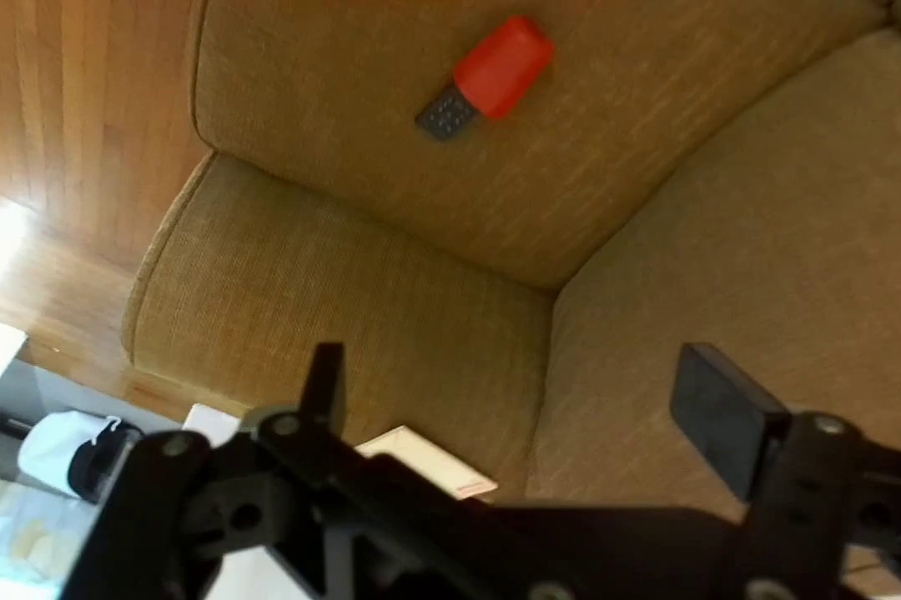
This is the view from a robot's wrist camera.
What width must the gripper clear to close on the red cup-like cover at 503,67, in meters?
0.067 meters

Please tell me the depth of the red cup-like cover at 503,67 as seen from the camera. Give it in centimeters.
62.1 centimeters

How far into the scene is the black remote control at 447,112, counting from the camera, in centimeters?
70.9 centimeters

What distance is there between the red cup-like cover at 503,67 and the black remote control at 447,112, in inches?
4.0 inches

